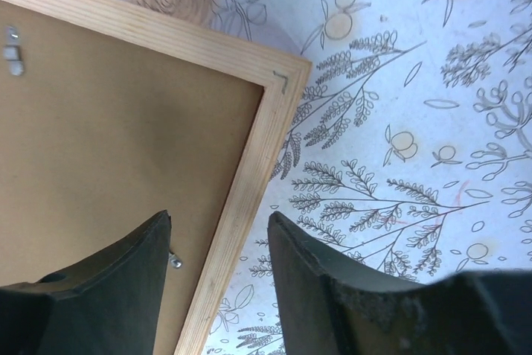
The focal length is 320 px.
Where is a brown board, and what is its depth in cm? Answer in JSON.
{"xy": [51, 153], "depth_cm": 17.8}
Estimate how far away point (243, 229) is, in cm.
16.8
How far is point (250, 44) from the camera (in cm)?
13.1
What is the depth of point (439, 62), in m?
0.136
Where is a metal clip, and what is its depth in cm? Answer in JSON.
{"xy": [12, 48], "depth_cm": 16.2}
